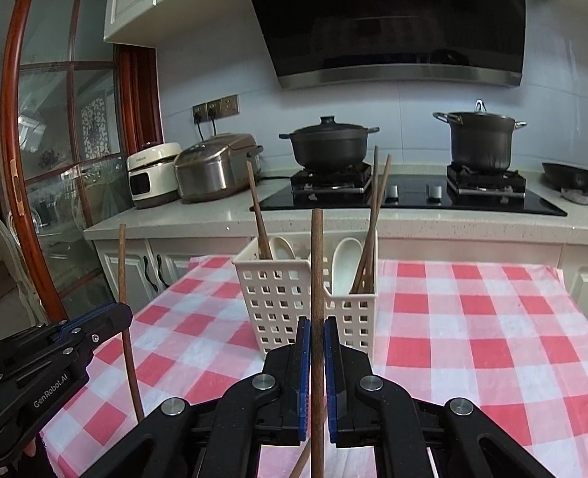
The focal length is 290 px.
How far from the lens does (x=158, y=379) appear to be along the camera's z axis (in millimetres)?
330

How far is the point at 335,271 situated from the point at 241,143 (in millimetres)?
784

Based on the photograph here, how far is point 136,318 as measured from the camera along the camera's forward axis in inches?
19.17

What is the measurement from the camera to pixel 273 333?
32.3 cm

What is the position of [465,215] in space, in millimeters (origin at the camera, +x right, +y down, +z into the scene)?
(347, -53, 511)

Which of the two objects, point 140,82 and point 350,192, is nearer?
point 350,192

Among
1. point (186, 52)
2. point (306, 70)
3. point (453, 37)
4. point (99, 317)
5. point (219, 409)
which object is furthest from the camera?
point (186, 52)

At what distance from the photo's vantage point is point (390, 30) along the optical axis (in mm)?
717

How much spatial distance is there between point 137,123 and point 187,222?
0.976 m

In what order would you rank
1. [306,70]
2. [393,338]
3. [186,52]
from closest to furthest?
[393,338] → [306,70] → [186,52]

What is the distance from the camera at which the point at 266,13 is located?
0.757 m

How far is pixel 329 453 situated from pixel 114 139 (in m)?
1.602

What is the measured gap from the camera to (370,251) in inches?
12.46

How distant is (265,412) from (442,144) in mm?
1134

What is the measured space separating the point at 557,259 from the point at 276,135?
1.096 metres

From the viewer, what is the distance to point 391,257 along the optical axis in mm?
575

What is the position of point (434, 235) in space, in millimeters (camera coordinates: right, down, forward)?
(272, -9, 514)

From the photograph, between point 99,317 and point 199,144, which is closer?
point 99,317

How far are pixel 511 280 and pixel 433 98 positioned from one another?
785 mm

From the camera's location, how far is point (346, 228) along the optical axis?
0.574 metres

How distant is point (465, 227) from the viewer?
19.08 inches

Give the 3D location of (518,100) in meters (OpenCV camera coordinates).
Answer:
(0.847, -0.562, 0.766)

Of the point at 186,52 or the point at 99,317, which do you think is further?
the point at 186,52
